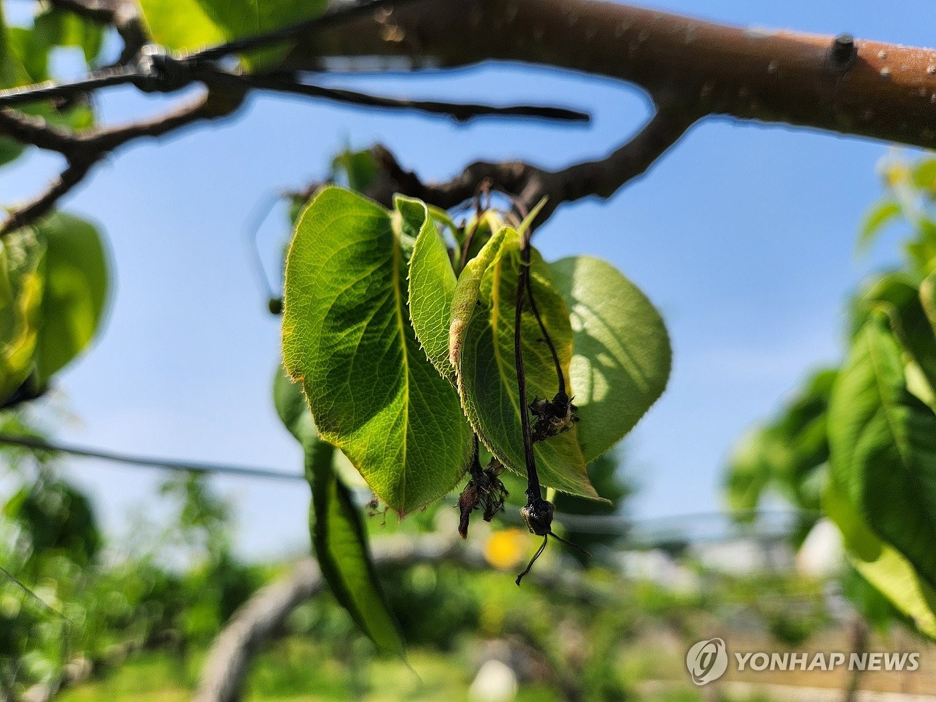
The green leaf near (x=367, y=353) lies at roughly 8.2 inches from the camera.
Comparing how far the point at (x=630, y=359) and the dark stem near (x=522, y=377) are from the camera, the nearer is the dark stem near (x=522, y=377).
From the viewpoint of this photo, the point at (x=453, y=39) is 12.1 inches away.
From the viewpoint of this photo, the point at (x=716, y=49) is 10.1 inches away.
In this image, the depth of the point at (x=208, y=15) is roughly 9.3 inches.
